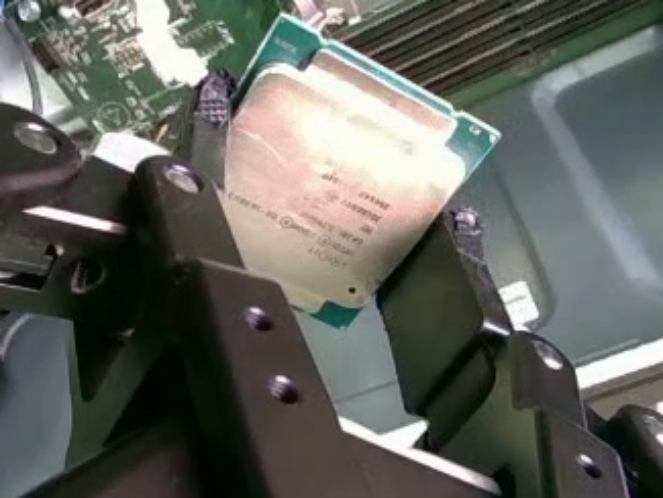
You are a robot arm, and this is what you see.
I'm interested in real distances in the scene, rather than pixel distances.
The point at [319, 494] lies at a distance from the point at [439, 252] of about 0.087 m.
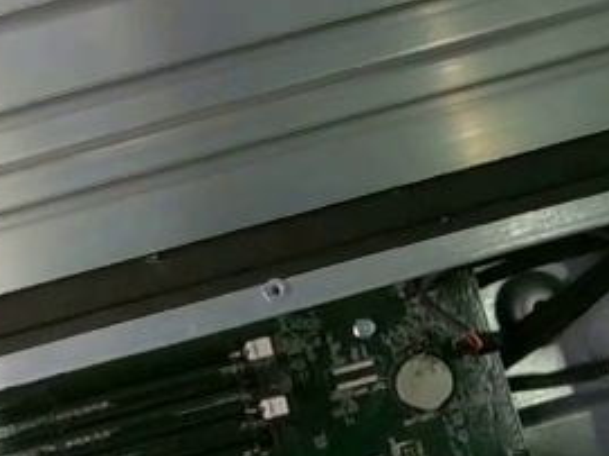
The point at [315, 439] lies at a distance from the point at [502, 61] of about 0.172 m.
